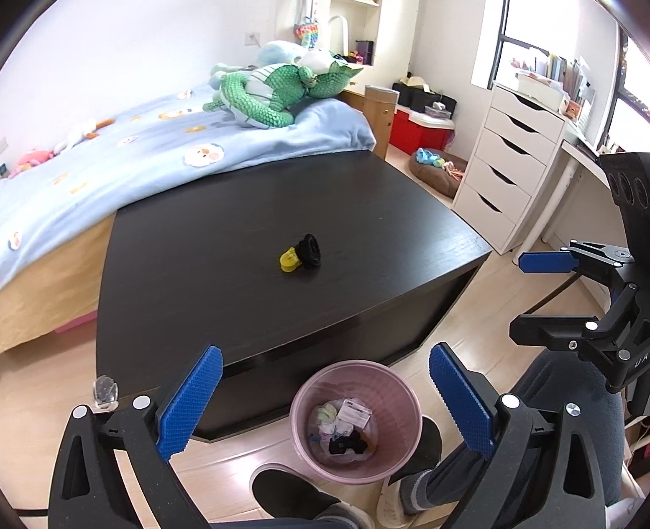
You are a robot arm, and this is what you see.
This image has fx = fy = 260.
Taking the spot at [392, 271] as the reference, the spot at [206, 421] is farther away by 5.0 cm.
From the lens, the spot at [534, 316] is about 10.1 cm away.
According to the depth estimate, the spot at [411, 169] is 138.0 cm from the camera.
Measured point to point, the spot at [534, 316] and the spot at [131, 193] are 58.6 cm apart.
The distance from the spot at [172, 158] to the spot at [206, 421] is 51.5 cm.
